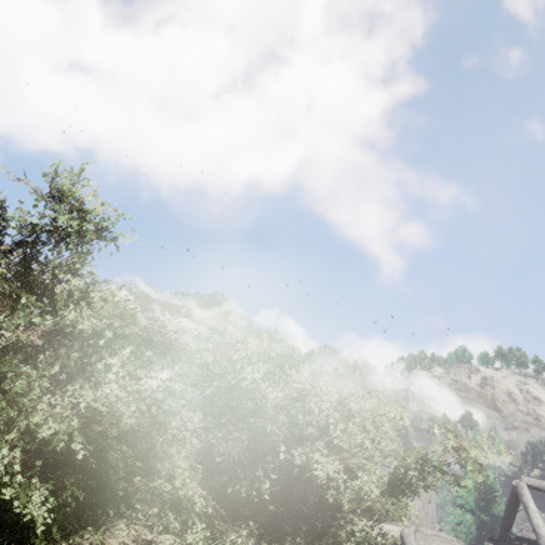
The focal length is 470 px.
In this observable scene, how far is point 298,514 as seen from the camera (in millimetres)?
11433

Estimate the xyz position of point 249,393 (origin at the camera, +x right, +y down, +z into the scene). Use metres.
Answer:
(-0.60, 2.66, 10.52)

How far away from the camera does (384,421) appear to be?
14.2 m

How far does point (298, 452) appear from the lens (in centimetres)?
1026

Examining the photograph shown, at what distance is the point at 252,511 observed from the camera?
12684 mm

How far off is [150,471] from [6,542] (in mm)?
1789

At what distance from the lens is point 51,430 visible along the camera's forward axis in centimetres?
467

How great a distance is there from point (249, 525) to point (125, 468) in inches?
253

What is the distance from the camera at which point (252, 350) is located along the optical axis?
44.1ft

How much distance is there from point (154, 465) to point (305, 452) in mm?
5199

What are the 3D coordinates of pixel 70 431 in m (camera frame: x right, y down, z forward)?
(-2.04, 1.60, 4.62)

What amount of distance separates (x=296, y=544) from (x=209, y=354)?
458cm

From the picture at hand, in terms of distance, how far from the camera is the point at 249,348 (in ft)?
43.3

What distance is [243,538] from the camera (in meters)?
10.6

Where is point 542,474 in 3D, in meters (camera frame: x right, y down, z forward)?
(38.62, 29.59, 76.19)

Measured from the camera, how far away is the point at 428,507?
109 feet
